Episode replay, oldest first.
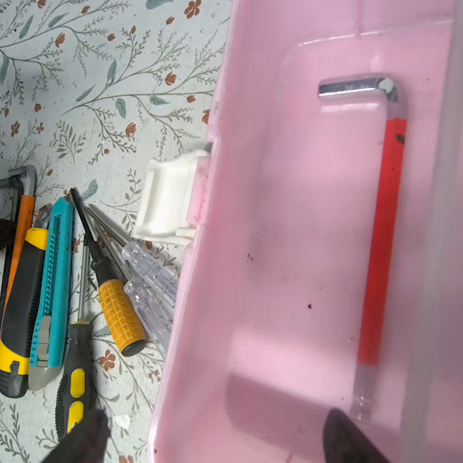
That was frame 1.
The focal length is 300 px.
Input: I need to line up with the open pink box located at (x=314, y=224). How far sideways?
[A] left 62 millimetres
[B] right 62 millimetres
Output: B
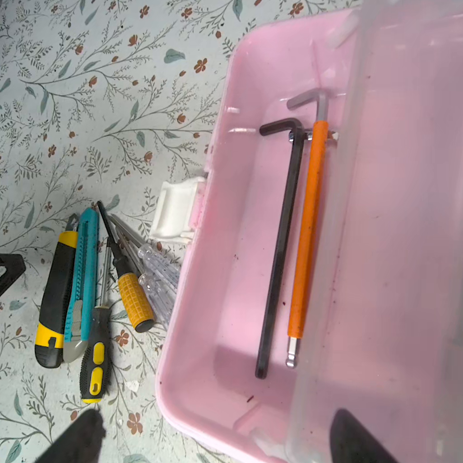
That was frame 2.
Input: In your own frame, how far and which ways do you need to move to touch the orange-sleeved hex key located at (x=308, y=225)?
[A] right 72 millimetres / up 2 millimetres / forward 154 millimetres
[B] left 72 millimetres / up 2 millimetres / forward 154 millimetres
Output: A
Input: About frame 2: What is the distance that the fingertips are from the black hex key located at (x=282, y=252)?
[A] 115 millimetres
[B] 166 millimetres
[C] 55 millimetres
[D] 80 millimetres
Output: B
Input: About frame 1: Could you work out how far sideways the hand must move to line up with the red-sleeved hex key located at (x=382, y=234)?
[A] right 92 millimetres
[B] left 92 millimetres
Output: A
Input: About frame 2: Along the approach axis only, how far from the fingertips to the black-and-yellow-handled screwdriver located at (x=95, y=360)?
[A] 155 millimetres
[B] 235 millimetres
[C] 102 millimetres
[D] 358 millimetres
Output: A
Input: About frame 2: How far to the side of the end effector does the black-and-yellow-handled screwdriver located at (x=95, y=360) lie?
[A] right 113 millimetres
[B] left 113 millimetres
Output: B
